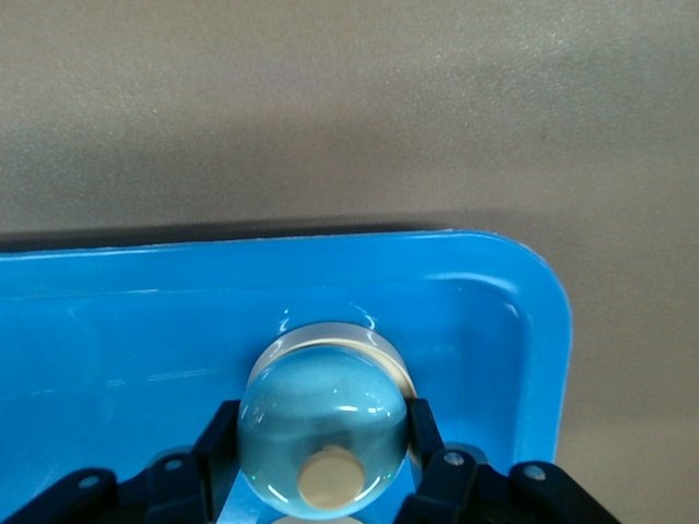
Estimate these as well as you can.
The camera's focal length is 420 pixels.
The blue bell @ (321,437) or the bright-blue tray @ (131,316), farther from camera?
I think the bright-blue tray.
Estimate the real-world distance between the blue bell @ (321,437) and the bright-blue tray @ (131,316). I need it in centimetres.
Best guess: 8.4 cm.
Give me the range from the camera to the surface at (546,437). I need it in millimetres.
Approximately 138 mm.
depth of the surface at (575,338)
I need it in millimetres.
Depth: 163 mm.
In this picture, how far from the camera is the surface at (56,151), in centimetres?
Its depth is about 13.6 cm.
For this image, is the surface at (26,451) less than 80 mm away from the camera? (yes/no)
No.
